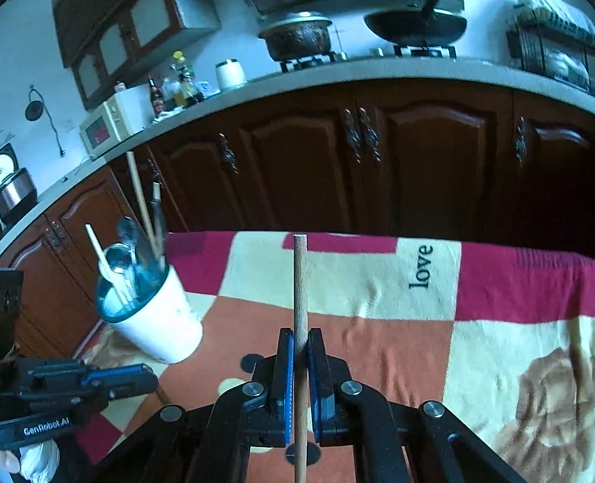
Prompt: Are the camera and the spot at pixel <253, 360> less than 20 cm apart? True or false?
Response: False

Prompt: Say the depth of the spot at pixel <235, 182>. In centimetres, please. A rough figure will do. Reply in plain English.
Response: The distance between the camera and the spot at pixel <235, 182> comes out to 88 cm.

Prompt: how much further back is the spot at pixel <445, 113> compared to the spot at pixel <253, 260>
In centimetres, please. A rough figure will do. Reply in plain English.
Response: In this image, the spot at pixel <445, 113> is behind the spot at pixel <253, 260> by roughly 10 cm.

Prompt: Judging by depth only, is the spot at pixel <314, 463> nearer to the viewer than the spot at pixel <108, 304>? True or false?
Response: True

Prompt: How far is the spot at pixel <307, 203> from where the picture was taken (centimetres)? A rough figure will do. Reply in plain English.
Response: The distance between the lens and the spot at pixel <307, 203> is 83 cm.

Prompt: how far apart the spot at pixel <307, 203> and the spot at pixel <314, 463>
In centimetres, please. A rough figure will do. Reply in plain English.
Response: The distance separating the spot at pixel <307, 203> and the spot at pixel <314, 463> is roughly 73 cm.

